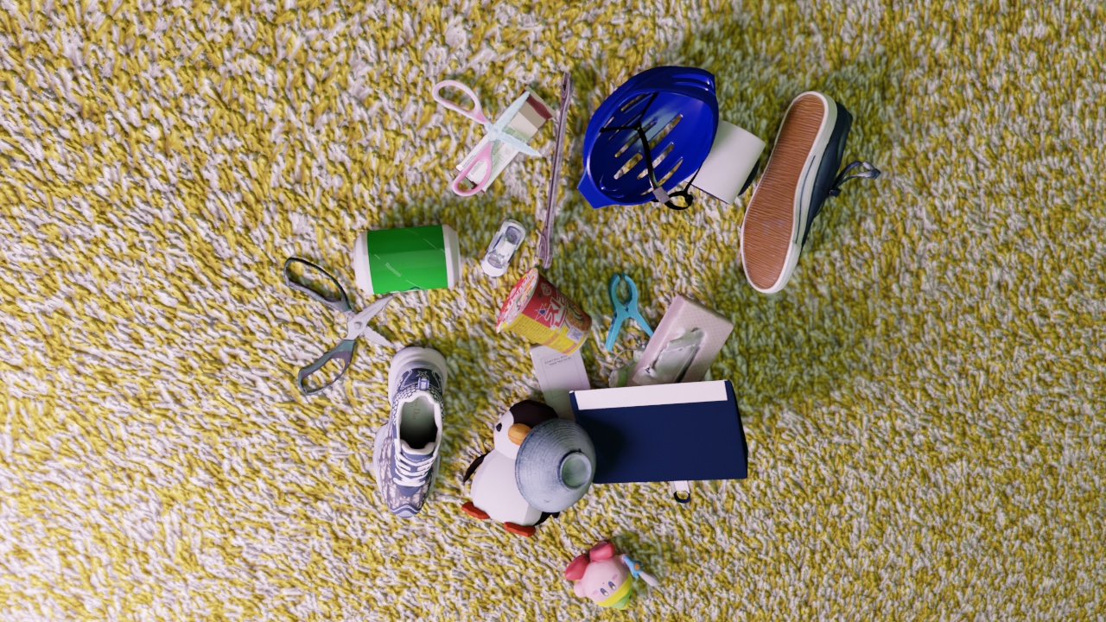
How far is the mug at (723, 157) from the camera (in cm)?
114.1
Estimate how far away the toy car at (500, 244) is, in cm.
113.9
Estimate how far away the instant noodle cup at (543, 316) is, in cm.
114.2
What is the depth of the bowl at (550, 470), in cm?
112.9
